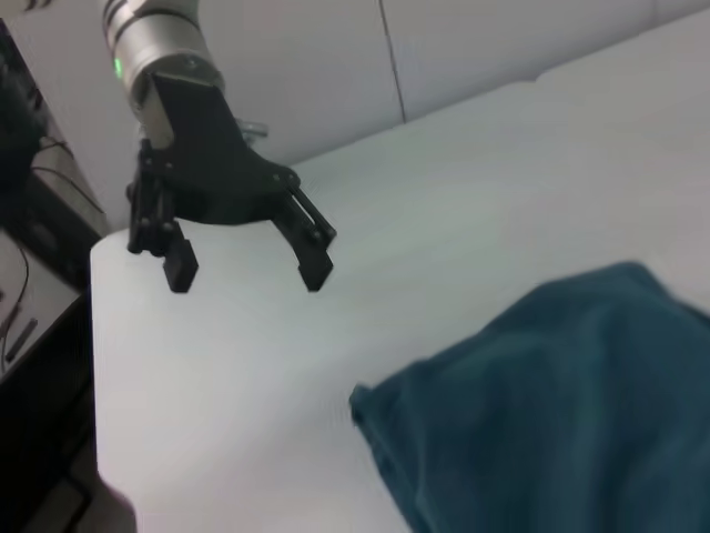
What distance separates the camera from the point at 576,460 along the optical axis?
39.0cm

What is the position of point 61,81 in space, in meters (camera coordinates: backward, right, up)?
(-0.730, -0.322, 0.201)

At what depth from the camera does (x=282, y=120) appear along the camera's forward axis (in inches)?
32.74

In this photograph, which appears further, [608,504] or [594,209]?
[594,209]

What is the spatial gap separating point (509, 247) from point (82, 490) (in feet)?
1.699

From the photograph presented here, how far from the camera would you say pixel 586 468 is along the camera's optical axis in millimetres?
385

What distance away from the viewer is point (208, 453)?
1.584 ft

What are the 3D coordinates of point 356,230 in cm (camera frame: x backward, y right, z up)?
(-68.5, -0.5, 3.9)

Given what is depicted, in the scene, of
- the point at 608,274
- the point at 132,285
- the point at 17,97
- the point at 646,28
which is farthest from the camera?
the point at 17,97

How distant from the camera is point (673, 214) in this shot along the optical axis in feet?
1.876

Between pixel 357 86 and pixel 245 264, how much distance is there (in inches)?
11.69

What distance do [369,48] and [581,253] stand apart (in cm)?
40.4

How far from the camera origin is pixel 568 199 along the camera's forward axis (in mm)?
633

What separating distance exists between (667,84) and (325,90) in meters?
0.399

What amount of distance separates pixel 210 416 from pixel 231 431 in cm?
2.7

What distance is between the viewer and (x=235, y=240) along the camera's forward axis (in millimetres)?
729

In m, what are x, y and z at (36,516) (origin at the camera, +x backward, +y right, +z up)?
(-0.721, -0.346, -0.264)

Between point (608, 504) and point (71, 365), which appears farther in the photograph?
point (71, 365)

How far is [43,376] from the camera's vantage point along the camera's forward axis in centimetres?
68.7

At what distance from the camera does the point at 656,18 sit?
941mm

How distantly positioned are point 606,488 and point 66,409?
0.574 m

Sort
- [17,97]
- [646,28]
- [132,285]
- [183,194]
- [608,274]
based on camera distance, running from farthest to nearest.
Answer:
[17,97] → [646,28] → [132,285] → [608,274] → [183,194]
